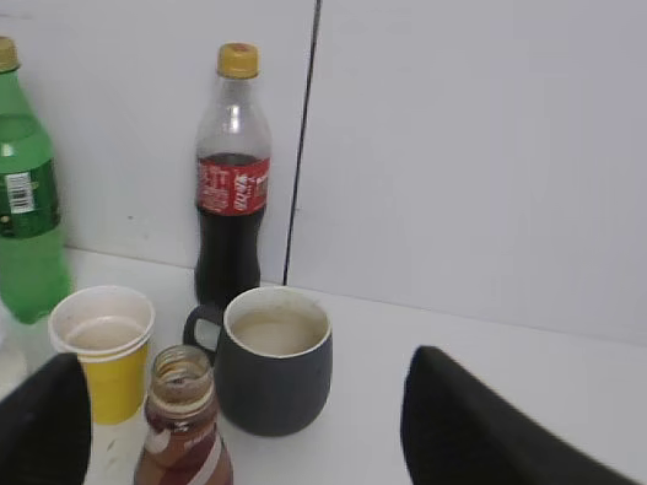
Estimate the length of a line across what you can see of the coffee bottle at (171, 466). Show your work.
Actual size ≈ 5.1 cm
Edges: (136, 466), (231, 466)
Size in the image = 231 - 136 = 95 px
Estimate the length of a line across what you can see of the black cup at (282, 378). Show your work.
Actual size ≈ 10.6 cm
Edges: (238, 297), (308, 424)
Size in the image = √((308 - 238)² + (424 - 297)²) = 145 px
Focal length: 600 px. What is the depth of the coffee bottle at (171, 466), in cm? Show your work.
Depth = focal length · actual size / size in the image = 600 · 5.1 / 95 = 32.2 cm
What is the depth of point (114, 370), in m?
0.409
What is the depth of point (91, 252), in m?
0.625
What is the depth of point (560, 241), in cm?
50.7
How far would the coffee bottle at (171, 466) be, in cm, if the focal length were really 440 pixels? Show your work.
Depth = focal length · actual size / size in the image = 440 · 5.1 / 95 = 23.6 cm
